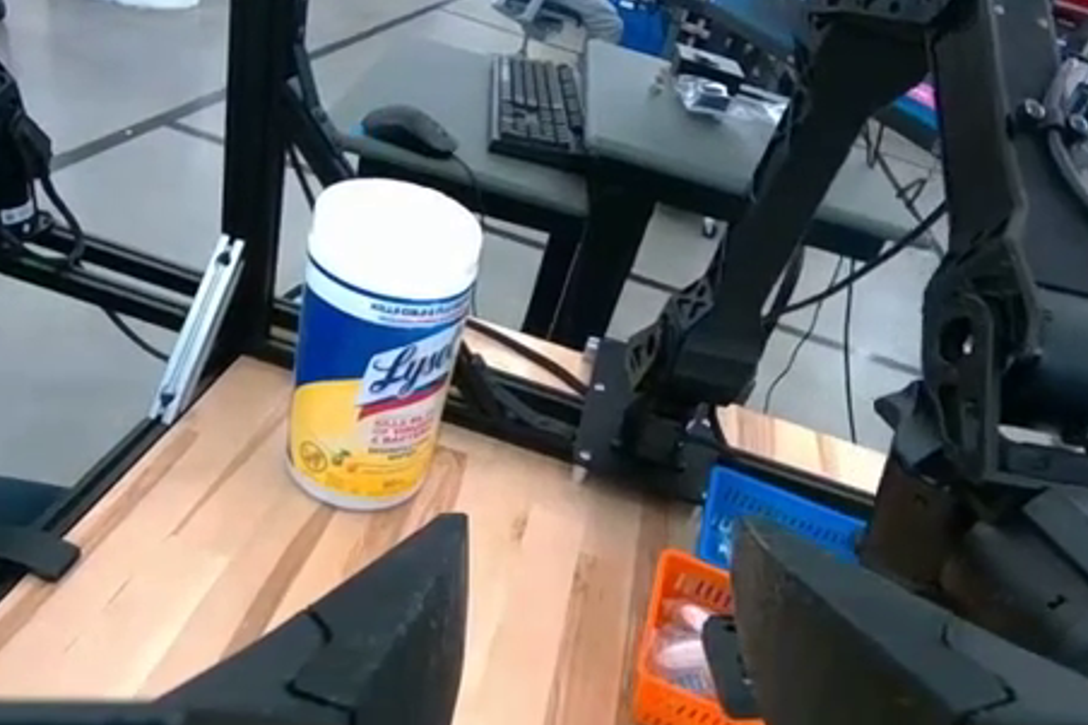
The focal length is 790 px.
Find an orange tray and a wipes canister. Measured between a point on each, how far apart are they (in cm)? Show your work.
Orange tray: pixel (675, 711), depth ≈ 46.3 cm
Wipes canister: pixel (395, 239), depth ≈ 45.9 cm
Offset in the image plane ≈ 32.3 cm
Depth offset = 46.3 − 45.9 = 0.4 cm
Straight-line distance = √(offset in the image plane² + depth offset²) = √(32.3² + 0.4²) = 32.3 cm
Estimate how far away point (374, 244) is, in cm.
45.5
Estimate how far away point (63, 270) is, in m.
0.67
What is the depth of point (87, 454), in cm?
161.5
